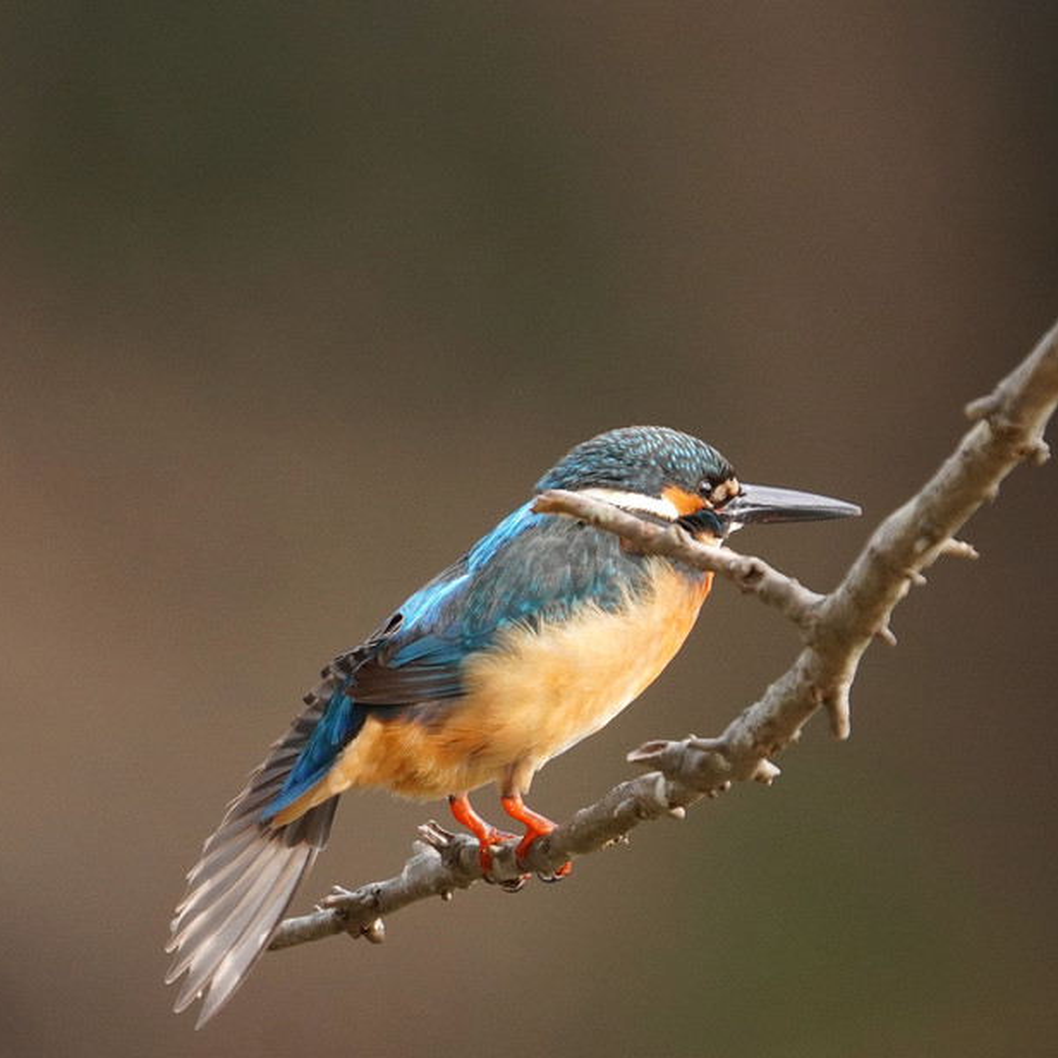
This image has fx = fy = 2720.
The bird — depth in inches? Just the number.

20.8

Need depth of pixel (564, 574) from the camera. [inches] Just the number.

21.2

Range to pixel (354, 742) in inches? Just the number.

20.8

